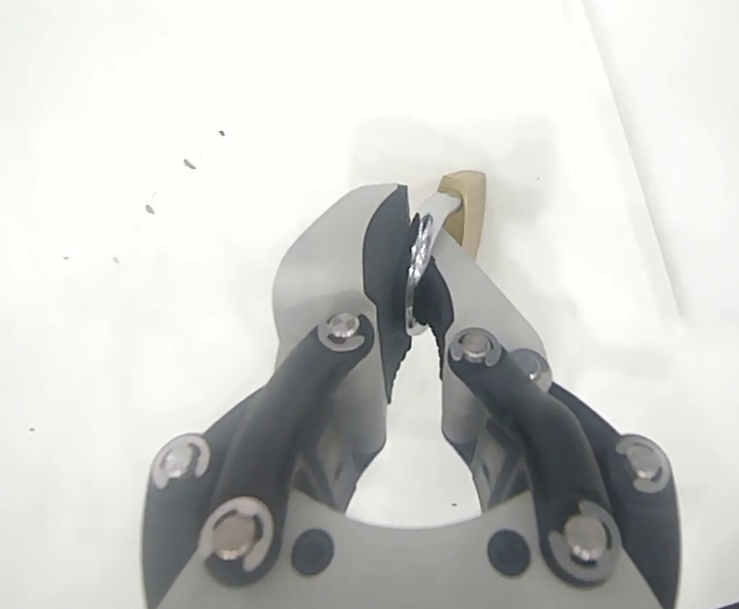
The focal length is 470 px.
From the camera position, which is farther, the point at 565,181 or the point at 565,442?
the point at 565,181

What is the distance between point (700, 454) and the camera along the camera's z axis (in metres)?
0.182

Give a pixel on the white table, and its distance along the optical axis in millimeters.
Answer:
(103, 5), 158 millimeters

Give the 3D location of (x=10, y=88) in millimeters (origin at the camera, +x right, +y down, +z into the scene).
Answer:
(-137, -81, 174)

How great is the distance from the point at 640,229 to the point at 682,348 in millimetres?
50

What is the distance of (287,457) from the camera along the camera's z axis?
7.5cm

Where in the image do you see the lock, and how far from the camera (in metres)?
[469, 206], 0.146 metres

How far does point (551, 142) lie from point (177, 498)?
0.142m

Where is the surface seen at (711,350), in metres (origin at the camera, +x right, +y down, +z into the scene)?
(0.127, 0.019, 0.165)

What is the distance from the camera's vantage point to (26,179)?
0.185 m

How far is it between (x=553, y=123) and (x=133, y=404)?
0.659 ft

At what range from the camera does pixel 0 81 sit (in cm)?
17.4

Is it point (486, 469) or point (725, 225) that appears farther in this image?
point (725, 225)

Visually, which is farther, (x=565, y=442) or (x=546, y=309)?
(x=546, y=309)

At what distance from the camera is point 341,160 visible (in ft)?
0.536

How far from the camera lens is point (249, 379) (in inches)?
7.88

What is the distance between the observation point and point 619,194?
0.150 meters

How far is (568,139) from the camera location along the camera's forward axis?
0.147m

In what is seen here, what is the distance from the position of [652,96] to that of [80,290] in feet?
0.741
